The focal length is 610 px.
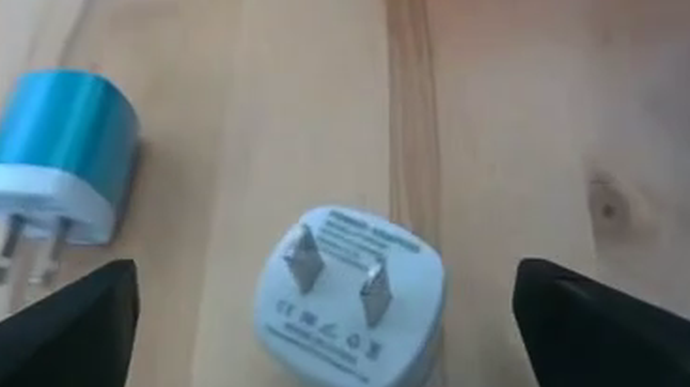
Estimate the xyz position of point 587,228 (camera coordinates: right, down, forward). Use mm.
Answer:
(53, 8, 141)

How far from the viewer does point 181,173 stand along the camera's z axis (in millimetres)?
158

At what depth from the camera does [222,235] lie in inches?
5.85

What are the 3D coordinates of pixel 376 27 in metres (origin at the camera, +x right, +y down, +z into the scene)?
(0.009, -0.047, 0.172)

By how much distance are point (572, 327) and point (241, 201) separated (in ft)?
0.279

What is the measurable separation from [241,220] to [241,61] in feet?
0.165

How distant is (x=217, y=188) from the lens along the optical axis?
15.4 centimetres

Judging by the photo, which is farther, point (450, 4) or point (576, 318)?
point (450, 4)

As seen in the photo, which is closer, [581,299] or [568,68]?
[581,299]

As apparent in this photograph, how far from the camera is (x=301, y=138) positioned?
158 mm

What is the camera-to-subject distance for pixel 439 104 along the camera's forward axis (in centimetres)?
15.9

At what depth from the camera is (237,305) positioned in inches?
5.52

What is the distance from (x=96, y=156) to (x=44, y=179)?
0.014 m

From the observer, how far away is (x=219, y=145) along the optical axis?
16.0 cm

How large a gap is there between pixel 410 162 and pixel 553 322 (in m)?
0.063

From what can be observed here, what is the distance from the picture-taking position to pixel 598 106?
0.154 meters

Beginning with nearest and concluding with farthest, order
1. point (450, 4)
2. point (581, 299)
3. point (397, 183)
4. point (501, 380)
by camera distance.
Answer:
point (581, 299)
point (501, 380)
point (397, 183)
point (450, 4)
